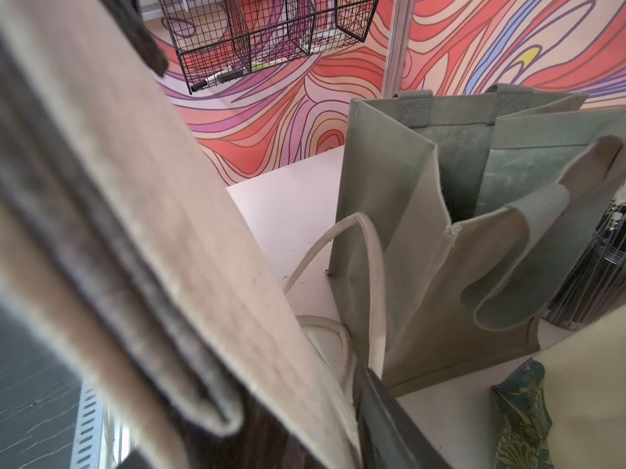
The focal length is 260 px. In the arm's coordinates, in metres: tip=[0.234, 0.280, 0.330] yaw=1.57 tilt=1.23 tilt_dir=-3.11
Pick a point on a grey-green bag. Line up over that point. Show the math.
Grey-green bag: pixel (513, 204)
Where the gripper would land: below the image
Offset right in the image: about 0.140 m
Offset up in the image: about 0.098 m
Image right, in the arm's axes = (cos(yaw), sin(yaw)) = (cos(1.57), sin(1.57)) = (0.001, 1.000)
Image up, in the arm's axes = (-sin(yaw), cos(yaw)) = (-1.000, 0.001)
Move = offset right * image right + offset up * image up = 0.140 * (0.001, 1.000) + 0.098 * (-1.000, 0.001) = (-0.098, 0.140) m
New position = tip + move = (0.234, 0.280) + (-0.098, 0.140) = (0.136, 0.420) m
Distance to move = sqrt((-0.098)^2 + 0.140^2) = 0.171 m
Lined up before the move (within 0.02 m)? 0.171 >= 0.02, so no
